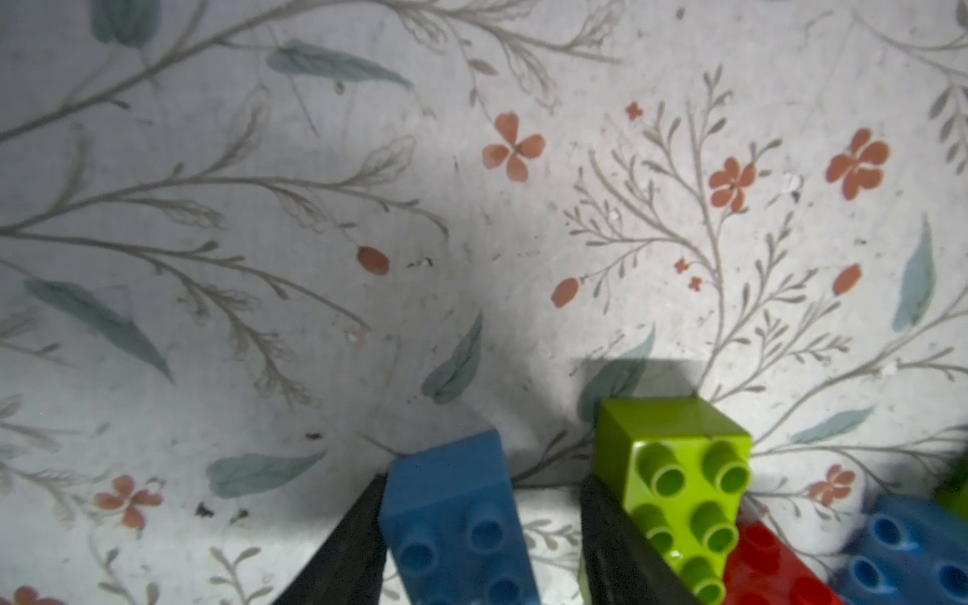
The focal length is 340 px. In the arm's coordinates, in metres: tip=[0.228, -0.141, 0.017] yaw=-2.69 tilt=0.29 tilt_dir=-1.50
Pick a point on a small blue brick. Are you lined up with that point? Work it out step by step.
Small blue brick: at (449, 519)
Where the gripper would land: (483, 493)
Error right in the image ~ -0.009 m
Error up in the image ~ 0.007 m, after correcting for the viewing angle (in raw pixels, the point is below the landing spot)
Image right, in the arm's axes = (cos(yaw), sin(yaw)) = (cos(-2.69), sin(-2.69)) = (-0.900, -0.436)
Image up, in the arm's axes = (-sin(yaw), cos(yaw)) = (0.436, -0.900)
Move = error right * image right + error up * image up = -0.009 * (-0.900, -0.436) + 0.007 * (0.436, -0.900) = (0.011, -0.002) m
Target = tip + move = (0.228, -0.141) + (0.011, -0.002) = (0.239, -0.143) m
Length of the move = sqrt(0.011**2 + (-0.002)**2) = 0.011 m
Lined up (within 0.02 m)? 0.011 < 0.02, so yes
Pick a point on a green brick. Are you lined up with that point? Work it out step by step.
Green brick: at (676, 471)
Where the gripper would land: (483, 493)
Error right in the image ~ 0.046 m
Error up in the image ~ 0.014 m
Image right, in the arm's axes = (cos(yaw), sin(yaw)) = (cos(-2.69), sin(-2.69)) = (-0.900, -0.436)
Image up, in the arm's axes = (-sin(yaw), cos(yaw)) = (0.436, -0.900)
Move = error right * image right + error up * image up = 0.046 * (-0.900, -0.436) + 0.014 * (0.436, -0.900) = (-0.035, -0.033) m
Target = tip + move = (0.228, -0.141) + (-0.035, -0.033) = (0.193, -0.174) m
Length of the move = sqrt((-0.035)**2 + (-0.033)**2) = 0.048 m
Lined up (within 0.02 m)? 0.048 >= 0.02, so no
